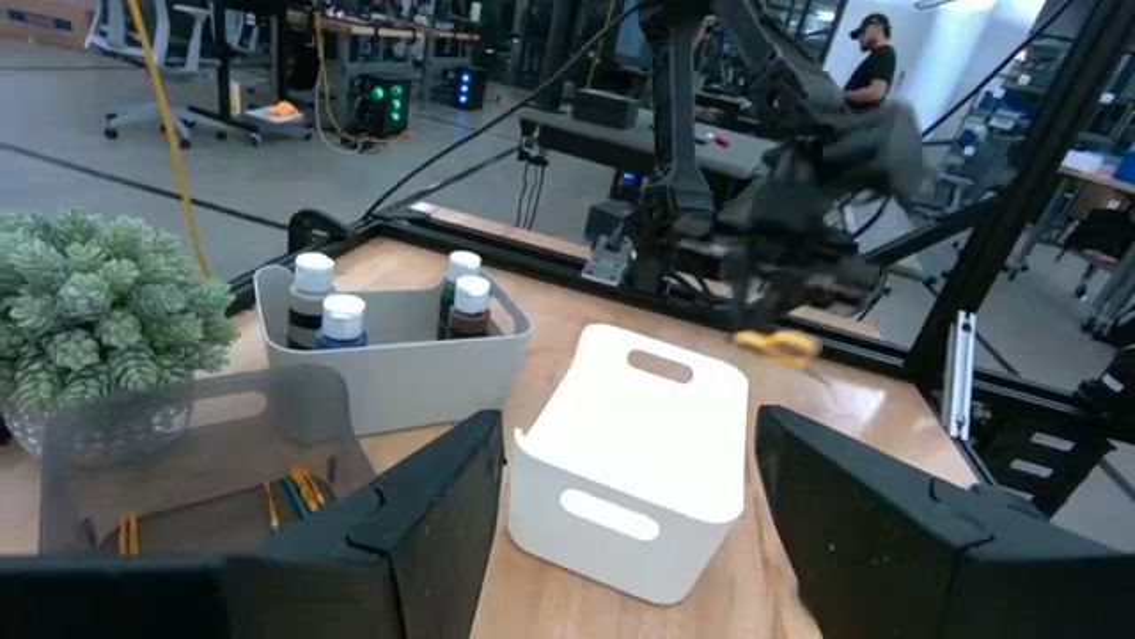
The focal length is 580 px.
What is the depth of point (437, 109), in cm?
560.8
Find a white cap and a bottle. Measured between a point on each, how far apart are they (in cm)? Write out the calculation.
White cap: at (470, 299), depth ≈ 45.4 cm
Bottle: at (341, 334), depth ≈ 38.2 cm
Offset across the image ≈ 7.9 cm
Depth offset = 45.4 - 38.2 = 7.2 cm
Total distance = √(offset across the image² + depth offset²) = √(7.9² + 7.2²) = 10.7 cm
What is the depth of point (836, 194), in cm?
47.6
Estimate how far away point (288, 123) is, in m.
3.995
